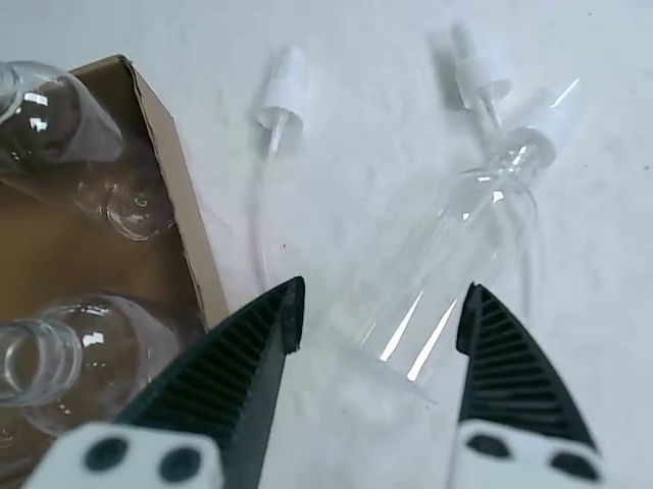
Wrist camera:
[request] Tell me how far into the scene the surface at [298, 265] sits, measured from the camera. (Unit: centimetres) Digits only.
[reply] 23.0
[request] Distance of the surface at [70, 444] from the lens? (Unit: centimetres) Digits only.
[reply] 7.2
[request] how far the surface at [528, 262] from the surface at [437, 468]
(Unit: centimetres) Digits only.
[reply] 10.4
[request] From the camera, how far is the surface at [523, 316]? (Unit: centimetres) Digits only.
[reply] 21.6
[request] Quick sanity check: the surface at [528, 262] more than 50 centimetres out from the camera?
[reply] Nope
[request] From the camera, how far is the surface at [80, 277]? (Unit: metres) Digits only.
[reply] 0.231
